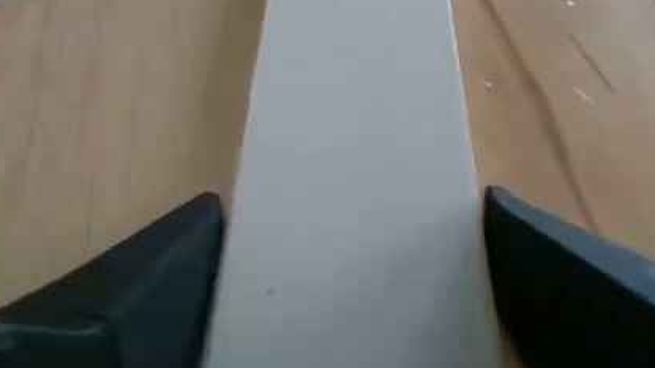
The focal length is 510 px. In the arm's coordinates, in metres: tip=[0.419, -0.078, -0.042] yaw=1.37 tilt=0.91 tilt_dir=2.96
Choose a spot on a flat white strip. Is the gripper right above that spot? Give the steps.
Flat white strip: at (348, 81)
Spot straight below the gripper: (357, 216)
Offset right in the image ≈ -0.002 m
Offset up in the image ≈ 0.028 m
Image right, in the arm's axes = (cos(yaw), sin(yaw)) = (cos(1.37), sin(1.37)) = (0.199, 0.980)
Image up, in the arm's axes = (-sin(yaw), cos(yaw)) = (-0.980, 0.199)
Move = offset right × image right + offset up × image up = -0.002 × (0.199, 0.980) + 0.028 × (-0.980, 0.199) = (-0.028, 0.004) m
New position = tip + move = (0.419, -0.078) + (-0.028, 0.004) = (0.391, -0.074) m
Length of the move = √((-0.028)² + 0.004²) = 0.028 m
Lined up (within 0.02 m)? 0.028 ≥ 0.02, so no
